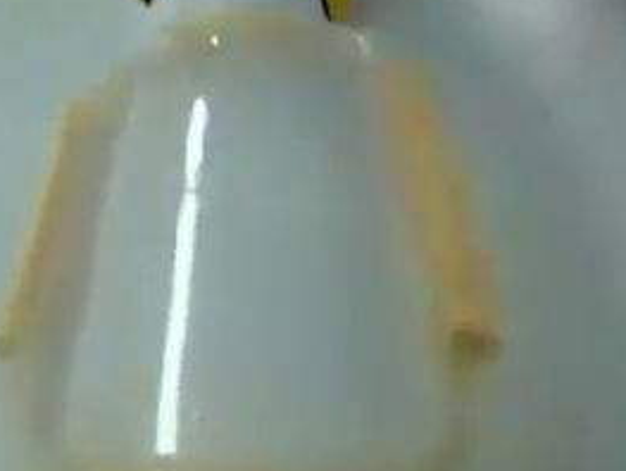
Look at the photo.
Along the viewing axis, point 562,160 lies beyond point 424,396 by 4.9 centimetres.
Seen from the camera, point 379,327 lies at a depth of 15.2 centimetres.
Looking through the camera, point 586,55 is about 22.9 centimetres away.
